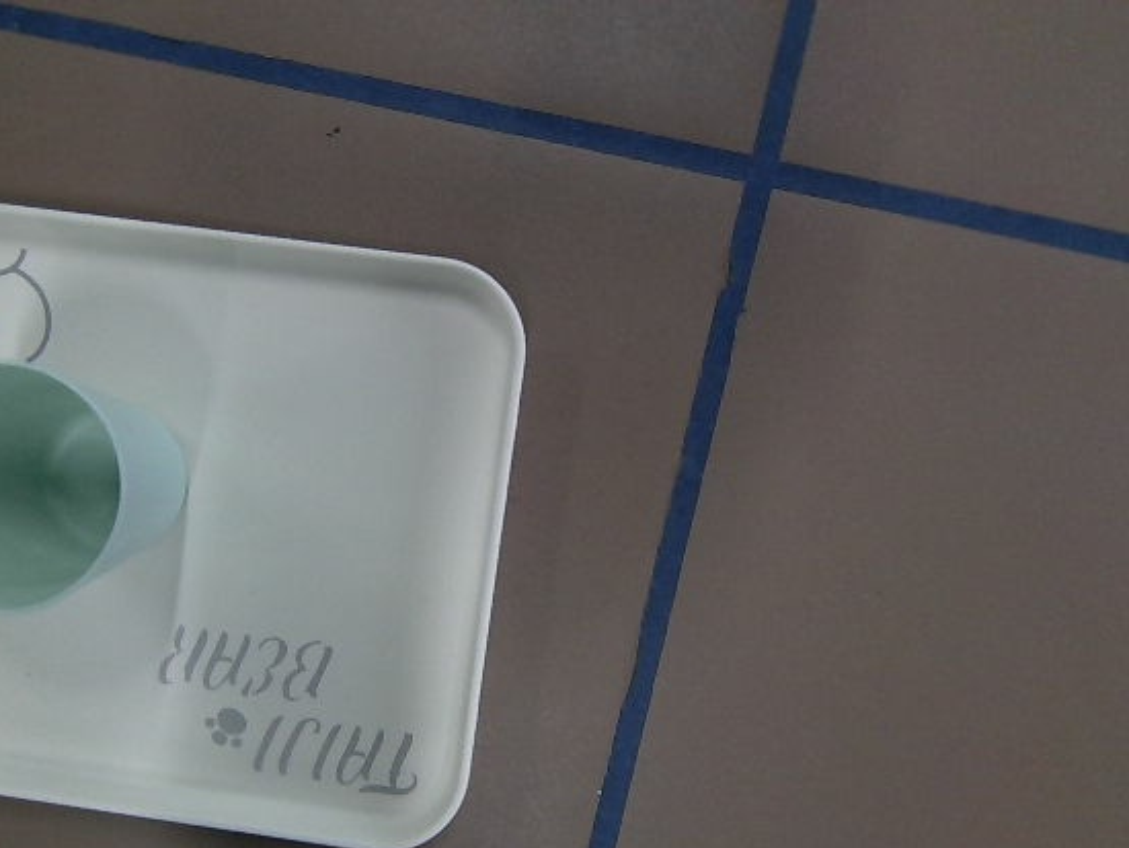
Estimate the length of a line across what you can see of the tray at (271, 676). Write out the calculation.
Actual span ≈ 22.3 cm
Edges: (104, 809), (176, 226)
Apparent span = √((176 - 104)² + (809 - 226)²) = 587 px
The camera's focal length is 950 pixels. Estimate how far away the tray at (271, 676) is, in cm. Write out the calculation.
Depth = focal length · actual span / apparent span = 950 · 22.3 / 587 = 36.1 cm
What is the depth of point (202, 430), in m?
0.362
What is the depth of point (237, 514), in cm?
36.3
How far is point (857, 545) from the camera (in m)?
0.355
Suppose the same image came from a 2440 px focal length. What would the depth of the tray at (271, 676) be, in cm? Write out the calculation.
Depth = focal length · actual span / apparent span = 2440 · 22.3 / 587 = 92.7 cm
